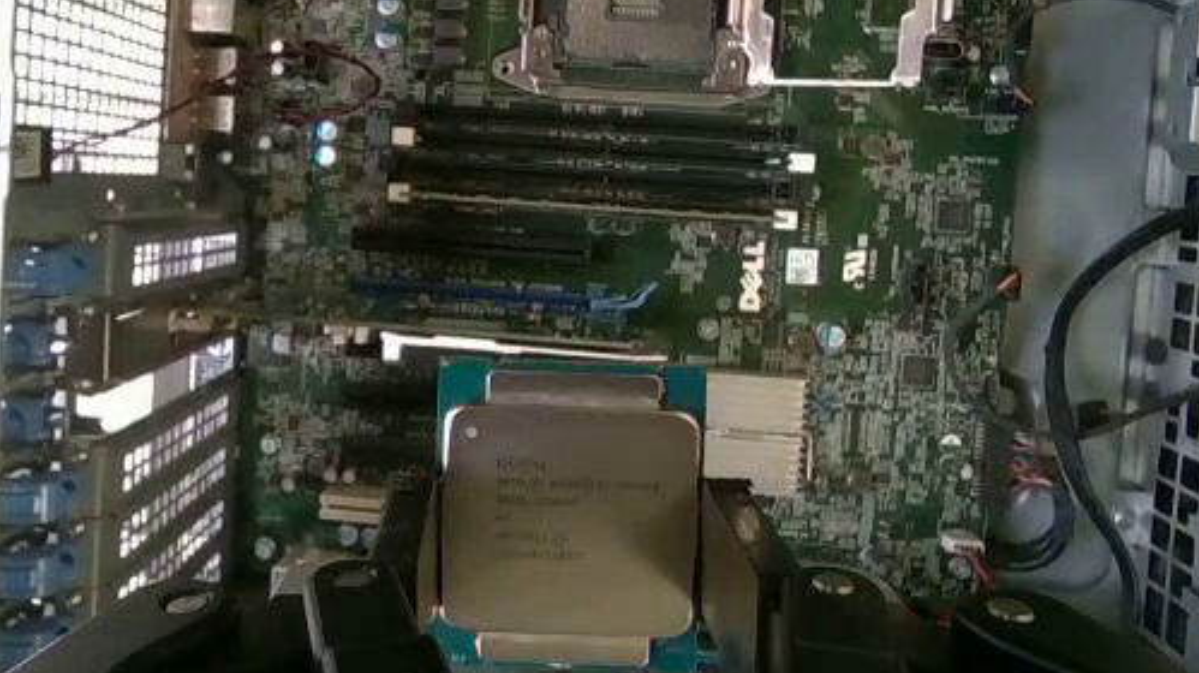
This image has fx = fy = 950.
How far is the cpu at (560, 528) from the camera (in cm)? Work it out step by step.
Actual size ≈ 5.0 cm
Edges: (556, 662), (567, 366)
Size in pixels = √((567 - 556)² + (662 - 366)²) = 296 px
Distance from the camera = focal length · actual size / size in pixels = 950 · 5.0 / 296 = 16.0 cm
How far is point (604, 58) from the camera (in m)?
0.353
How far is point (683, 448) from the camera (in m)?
0.159
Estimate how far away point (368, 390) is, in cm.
36.7
